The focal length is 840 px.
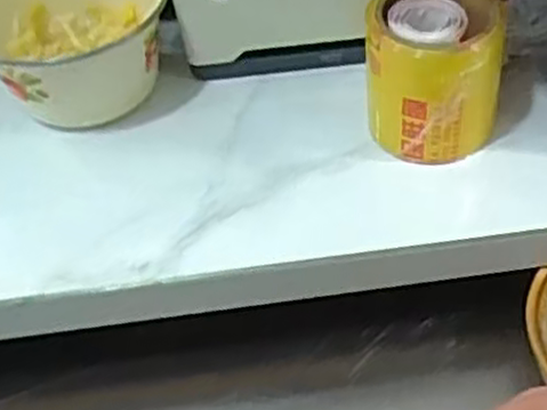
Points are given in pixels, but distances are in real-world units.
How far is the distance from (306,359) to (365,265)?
0.123 metres

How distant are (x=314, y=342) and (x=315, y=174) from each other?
133 mm

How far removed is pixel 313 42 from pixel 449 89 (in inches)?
6.07

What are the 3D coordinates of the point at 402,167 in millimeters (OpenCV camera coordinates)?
(97, -28, 621)

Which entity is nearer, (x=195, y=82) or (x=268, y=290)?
(x=268, y=290)

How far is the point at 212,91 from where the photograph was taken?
0.712 m

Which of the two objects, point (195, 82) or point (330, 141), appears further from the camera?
point (195, 82)

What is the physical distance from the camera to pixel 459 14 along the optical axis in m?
0.572

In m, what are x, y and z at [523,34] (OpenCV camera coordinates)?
(0.196, -0.134, 0.644)

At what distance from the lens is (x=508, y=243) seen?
0.574 m

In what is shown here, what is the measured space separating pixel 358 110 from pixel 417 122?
0.103m

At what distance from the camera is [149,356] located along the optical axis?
65.9 centimetres

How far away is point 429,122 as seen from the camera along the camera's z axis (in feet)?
1.938

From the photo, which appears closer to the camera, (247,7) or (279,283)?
(279,283)

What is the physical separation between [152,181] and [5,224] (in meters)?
0.109

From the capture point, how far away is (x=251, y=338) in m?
0.645

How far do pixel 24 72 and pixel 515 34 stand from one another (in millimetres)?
369

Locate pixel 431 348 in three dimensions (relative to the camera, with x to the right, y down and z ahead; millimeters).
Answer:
(126, 115, 661)

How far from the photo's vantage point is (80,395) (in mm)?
693

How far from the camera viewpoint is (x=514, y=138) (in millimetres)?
633

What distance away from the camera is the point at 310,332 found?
2.106ft
